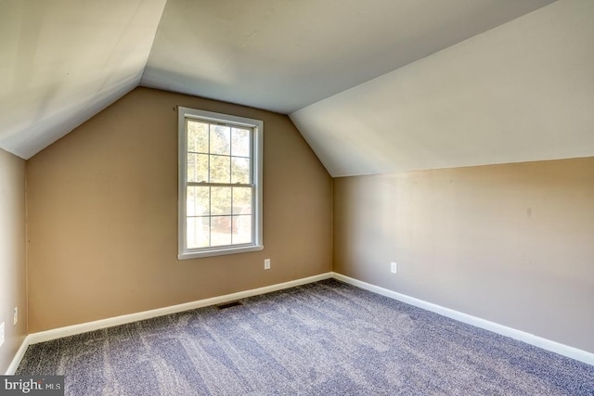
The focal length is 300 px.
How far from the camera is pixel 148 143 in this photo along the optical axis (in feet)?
9.77

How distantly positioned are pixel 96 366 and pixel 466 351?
9.17 ft

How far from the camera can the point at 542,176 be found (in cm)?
244

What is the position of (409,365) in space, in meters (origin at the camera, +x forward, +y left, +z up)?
(2.16, -0.82, -1.22)

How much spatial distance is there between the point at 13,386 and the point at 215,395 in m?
1.20

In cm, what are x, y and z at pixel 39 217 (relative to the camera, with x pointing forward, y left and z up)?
(250, 217, -16)

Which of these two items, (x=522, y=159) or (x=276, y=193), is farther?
(x=276, y=193)

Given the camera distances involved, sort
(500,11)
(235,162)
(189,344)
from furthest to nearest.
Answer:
(235,162)
(189,344)
(500,11)

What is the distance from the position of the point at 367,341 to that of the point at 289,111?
273 centimetres

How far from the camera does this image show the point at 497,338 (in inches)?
101

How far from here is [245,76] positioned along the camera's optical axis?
267 centimetres

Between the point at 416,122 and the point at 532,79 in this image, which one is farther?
the point at 416,122

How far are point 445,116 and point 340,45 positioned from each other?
3.77 ft

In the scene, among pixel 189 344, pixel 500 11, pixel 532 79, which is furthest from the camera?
pixel 189 344

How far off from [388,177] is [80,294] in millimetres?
3415

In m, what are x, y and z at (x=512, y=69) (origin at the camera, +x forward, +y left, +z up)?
(1.98, -1.44, 0.86)

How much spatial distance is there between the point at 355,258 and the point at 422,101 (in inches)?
89.1

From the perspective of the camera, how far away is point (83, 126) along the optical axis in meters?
2.66

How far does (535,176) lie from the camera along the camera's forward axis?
8.12ft

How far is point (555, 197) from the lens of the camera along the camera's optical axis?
2.38 metres

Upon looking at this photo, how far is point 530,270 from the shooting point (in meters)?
2.50

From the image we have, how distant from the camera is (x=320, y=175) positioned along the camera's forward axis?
432cm

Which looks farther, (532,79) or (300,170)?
(300,170)
